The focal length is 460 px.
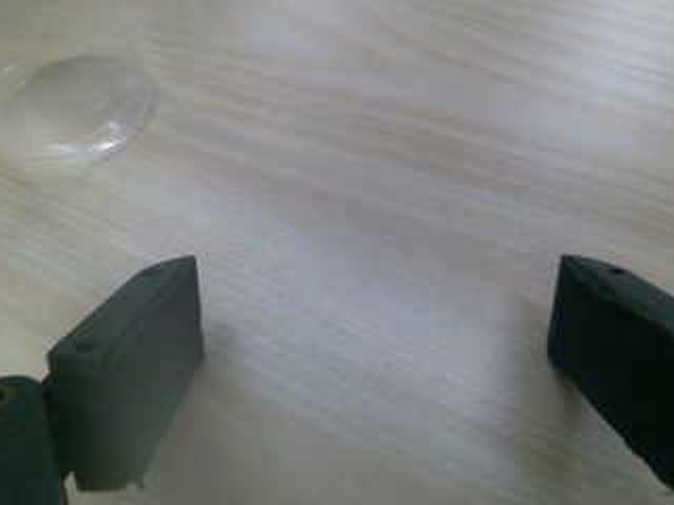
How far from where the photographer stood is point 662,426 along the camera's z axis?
0.218 ft

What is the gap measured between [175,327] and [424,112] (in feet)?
0.345

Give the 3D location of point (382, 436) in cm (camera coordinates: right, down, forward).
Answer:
(1.0, 4.2, 10.4)

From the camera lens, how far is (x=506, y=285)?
120 millimetres

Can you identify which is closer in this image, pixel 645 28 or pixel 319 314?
pixel 319 314

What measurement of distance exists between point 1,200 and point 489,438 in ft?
0.498

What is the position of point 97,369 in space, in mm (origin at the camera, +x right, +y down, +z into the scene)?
(-31, 15, 60)

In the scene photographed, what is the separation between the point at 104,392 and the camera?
6.1 cm

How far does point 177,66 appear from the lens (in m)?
0.160

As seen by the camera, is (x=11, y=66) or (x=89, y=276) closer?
(x=89, y=276)

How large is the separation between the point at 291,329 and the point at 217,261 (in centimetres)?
2.9

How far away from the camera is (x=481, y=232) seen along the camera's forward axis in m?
0.128

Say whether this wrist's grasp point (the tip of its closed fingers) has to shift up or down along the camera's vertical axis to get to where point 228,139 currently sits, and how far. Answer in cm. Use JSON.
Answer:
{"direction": "up", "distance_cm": 4.2}

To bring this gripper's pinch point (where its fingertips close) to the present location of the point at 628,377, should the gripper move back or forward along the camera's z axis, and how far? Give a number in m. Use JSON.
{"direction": "back", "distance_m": 0.040}

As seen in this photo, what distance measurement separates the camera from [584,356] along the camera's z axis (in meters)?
0.083

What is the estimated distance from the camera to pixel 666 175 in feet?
0.442

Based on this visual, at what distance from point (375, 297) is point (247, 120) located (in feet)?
0.239

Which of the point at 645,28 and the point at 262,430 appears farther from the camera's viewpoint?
the point at 645,28

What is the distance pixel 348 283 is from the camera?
0.122 metres

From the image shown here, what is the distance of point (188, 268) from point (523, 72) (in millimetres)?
131

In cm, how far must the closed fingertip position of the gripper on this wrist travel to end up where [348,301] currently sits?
1.1

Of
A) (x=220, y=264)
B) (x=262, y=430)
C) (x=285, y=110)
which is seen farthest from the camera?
(x=285, y=110)

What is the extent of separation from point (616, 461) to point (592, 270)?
1.94 inches

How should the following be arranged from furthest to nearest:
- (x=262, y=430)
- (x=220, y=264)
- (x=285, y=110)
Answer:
(x=285, y=110), (x=220, y=264), (x=262, y=430)

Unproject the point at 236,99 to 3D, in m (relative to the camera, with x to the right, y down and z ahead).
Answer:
(-0.033, -0.051, 0.152)

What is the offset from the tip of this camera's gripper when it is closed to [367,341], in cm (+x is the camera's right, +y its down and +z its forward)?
(-0.1, 1.6, 0.2)

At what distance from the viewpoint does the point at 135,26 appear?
0.561 feet
